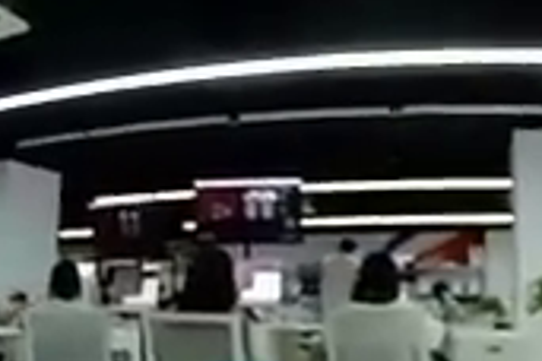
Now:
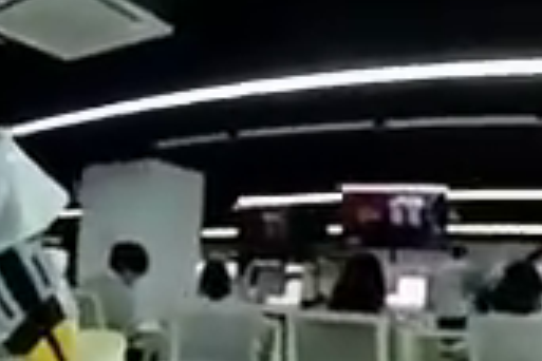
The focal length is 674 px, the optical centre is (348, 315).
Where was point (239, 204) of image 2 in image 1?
[95, 203]
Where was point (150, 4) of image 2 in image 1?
[8, 2]
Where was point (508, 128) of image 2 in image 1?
[362, 120]
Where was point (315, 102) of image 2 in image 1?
[170, 99]
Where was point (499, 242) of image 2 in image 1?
[354, 233]
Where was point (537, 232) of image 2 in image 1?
[392, 223]
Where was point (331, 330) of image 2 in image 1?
[186, 327]
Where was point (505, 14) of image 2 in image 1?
[360, 7]
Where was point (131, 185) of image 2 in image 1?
out of view
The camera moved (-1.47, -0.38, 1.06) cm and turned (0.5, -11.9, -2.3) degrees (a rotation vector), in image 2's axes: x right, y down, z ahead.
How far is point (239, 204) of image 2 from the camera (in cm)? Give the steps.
Match in image 1: (95, 203)
Lens distortion: too large to triangulate
Estimated depth ≈ 534.7 cm
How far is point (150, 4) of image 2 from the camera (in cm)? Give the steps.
Match in image 1: (8, 2)
Lens distortion: too large to triangulate
Estimated depth ≈ 348.3 cm
